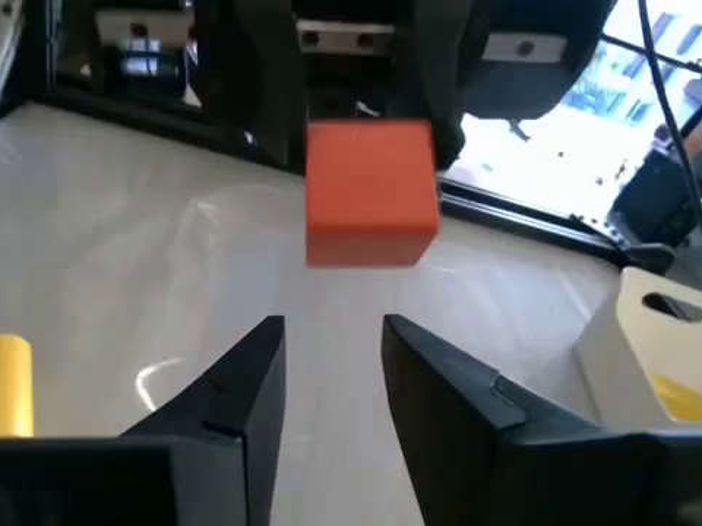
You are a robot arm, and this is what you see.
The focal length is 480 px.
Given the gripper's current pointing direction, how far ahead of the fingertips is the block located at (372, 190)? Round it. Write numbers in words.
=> one centimetre
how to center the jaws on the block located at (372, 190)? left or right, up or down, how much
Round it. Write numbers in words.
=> right by one centimetre, up by three centimetres
